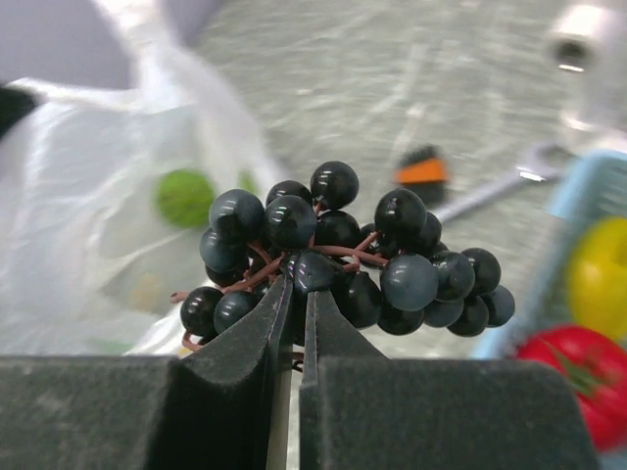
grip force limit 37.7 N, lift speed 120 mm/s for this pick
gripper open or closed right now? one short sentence The gripper is closed on the bunch of dark grapes.
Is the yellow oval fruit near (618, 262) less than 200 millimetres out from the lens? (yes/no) No.
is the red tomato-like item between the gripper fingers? No, it's in the blue bin.
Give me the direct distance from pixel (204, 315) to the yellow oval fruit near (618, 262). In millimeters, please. Around 292 millimetres.
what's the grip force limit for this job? 37.7 N
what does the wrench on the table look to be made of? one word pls Metal
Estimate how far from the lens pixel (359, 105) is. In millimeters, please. Around 551 millimetres.
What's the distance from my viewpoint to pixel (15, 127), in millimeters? Around 352 millimetres.
